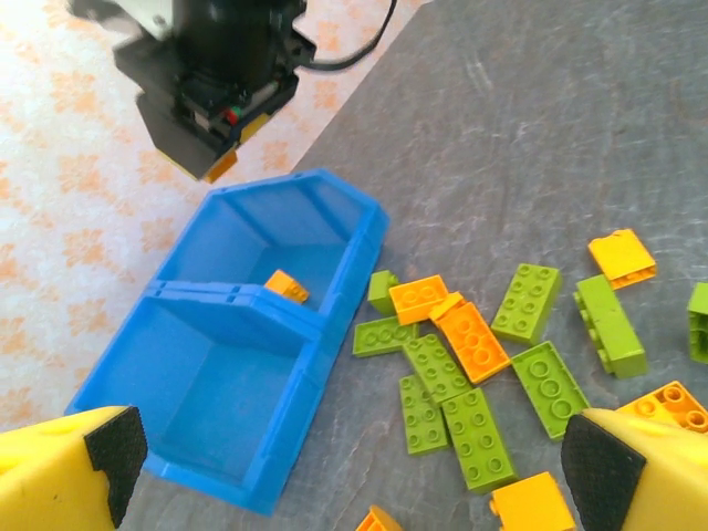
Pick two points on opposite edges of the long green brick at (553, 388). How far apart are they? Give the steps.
Physical size ≈ 3.3 cm
Edge pixels: (530, 401), (573, 379)
Size in the image = √((573 − 530)² + (401 − 379)²) = 48 px
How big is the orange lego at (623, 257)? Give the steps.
Physical size ≈ 4.0 cm
Edge pixels: (610, 234), (637, 281)
Size in the image = √((637 − 610)² + (281 − 234)²) = 54 px
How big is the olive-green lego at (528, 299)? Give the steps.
Physical size ≈ 6.4 cm
Edge pixels: (512, 340), (541, 267)
Size in the image = √((541 − 512)² + (340 − 267)²) = 79 px
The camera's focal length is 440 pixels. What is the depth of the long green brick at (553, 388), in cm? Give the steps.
Distance from the camera = focal length × physical size / size in the image = 440 × 3.3 / 48 = 30.2 cm
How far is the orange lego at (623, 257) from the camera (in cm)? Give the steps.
Distance from the camera = focal length × physical size / size in the image = 440 × 4.0 / 54 = 32.6 cm
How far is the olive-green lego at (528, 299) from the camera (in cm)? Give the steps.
Distance from the camera = focal length × physical size / size in the image = 440 × 6.4 / 79 = 35.6 cm
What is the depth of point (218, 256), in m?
0.568
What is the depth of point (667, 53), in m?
0.433
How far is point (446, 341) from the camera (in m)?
0.378
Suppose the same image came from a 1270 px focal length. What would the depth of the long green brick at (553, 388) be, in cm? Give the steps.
Distance from the camera = focal length × physical size / size in the image = 1270 × 3.3 / 48 = 87.3 cm
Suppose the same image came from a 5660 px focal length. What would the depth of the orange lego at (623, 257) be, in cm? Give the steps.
Distance from the camera = focal length × physical size / size in the image = 5660 × 4.0 / 54 = 419.3 cm
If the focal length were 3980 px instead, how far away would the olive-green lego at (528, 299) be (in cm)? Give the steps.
Distance from the camera = focal length × physical size / size in the image = 3980 × 6.4 / 79 = 322.4 cm
